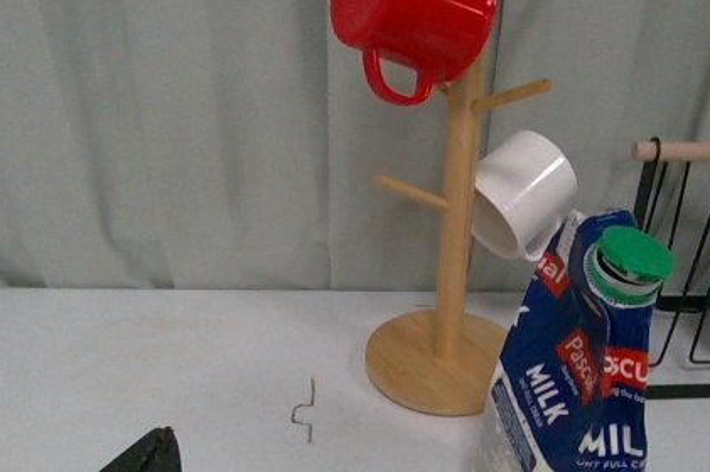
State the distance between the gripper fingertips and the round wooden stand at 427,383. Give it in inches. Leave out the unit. 16.0
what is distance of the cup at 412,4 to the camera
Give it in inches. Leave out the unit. 13.7
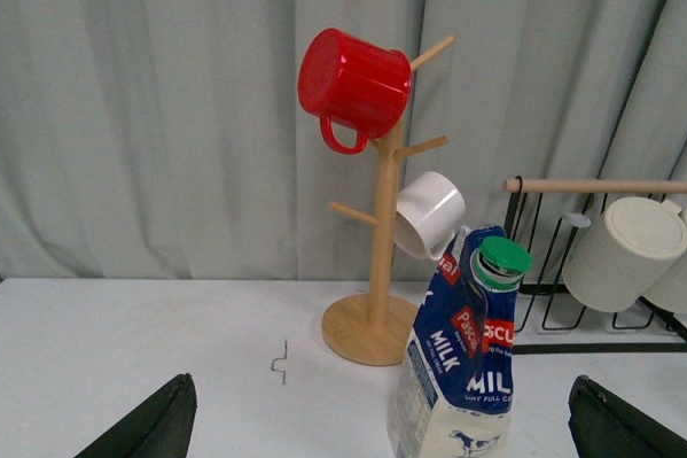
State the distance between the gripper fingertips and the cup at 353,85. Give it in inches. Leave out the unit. 11.8
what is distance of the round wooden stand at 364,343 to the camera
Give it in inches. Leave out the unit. 19.9
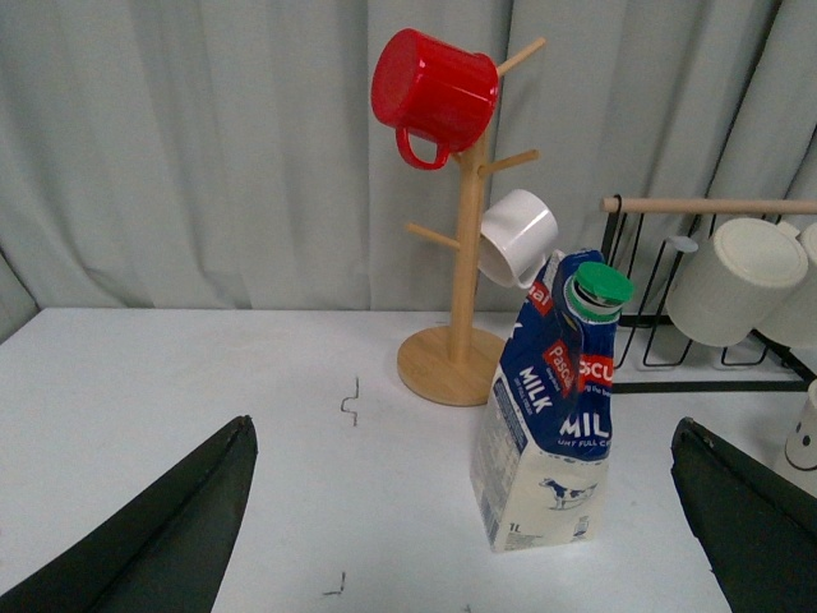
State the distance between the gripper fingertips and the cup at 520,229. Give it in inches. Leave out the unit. 15.2
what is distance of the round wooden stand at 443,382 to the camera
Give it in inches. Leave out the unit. 19.8
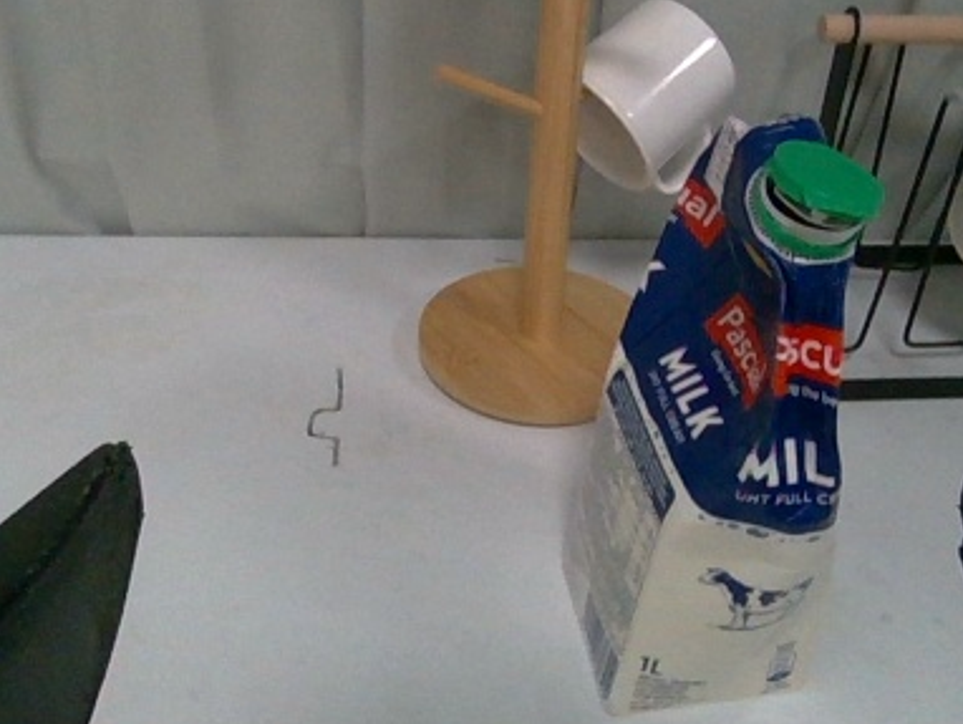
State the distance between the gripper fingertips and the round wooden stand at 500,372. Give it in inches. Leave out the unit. 16.1
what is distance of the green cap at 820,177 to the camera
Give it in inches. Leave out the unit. 10.5
